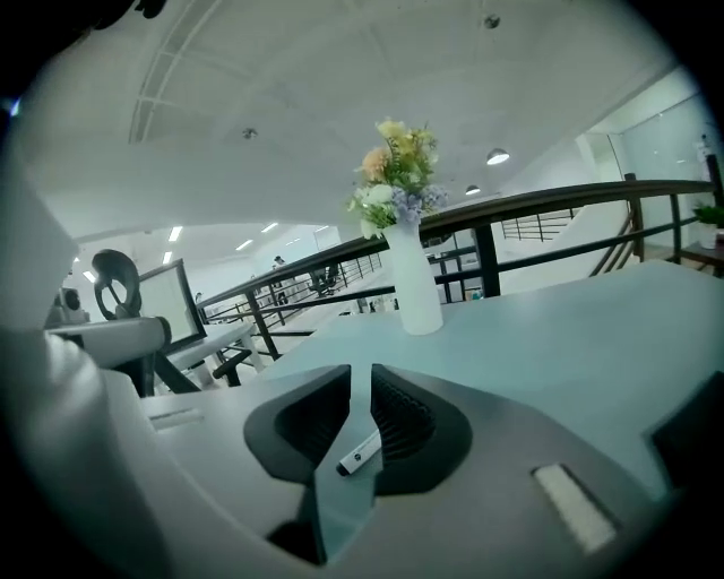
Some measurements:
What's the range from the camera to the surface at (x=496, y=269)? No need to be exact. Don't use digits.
Five hundred twenty-six millimetres.
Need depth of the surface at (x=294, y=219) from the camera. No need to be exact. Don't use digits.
Three thousand three hundred eighty-one millimetres.
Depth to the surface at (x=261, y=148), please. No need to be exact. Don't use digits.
Two thousand three hundred eighty-nine millimetres.
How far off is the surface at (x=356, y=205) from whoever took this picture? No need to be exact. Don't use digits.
Three hundred twelve millimetres.
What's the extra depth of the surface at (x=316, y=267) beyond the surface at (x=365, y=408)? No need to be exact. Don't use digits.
Five hundred ninety-one millimetres.
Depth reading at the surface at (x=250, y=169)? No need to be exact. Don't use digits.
Two thousand three hundred twenty millimetres.
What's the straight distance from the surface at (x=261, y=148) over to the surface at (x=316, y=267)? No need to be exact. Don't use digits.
Three thousand three hundred fifteen millimetres.
